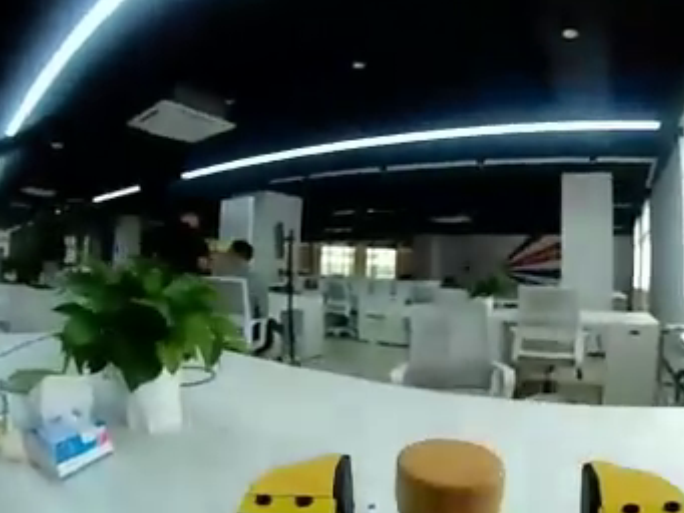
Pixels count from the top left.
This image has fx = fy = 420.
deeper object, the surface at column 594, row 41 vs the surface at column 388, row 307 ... the surface at column 388, row 307
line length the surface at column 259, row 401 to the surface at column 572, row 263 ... 4.41m
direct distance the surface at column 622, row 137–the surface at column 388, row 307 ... 3.27m
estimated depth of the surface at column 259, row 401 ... 0.97m
